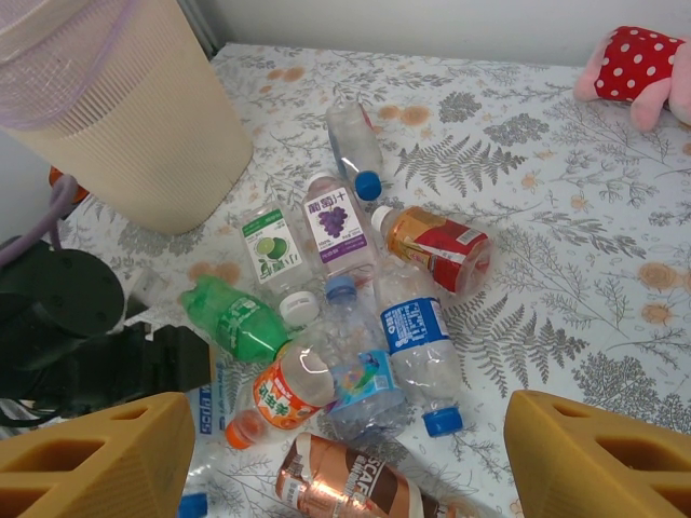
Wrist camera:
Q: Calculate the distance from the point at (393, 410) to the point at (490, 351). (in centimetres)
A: approx. 11 centimeters
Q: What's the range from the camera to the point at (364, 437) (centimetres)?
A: approx. 36 centimeters
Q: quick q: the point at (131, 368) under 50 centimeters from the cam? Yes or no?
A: yes
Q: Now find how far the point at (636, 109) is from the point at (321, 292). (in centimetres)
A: approx. 39 centimeters
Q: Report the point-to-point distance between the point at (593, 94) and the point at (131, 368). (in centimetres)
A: approx. 56 centimeters
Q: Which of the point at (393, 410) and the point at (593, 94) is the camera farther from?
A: the point at (593, 94)
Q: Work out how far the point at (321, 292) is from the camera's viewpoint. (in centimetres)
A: approx. 45 centimeters
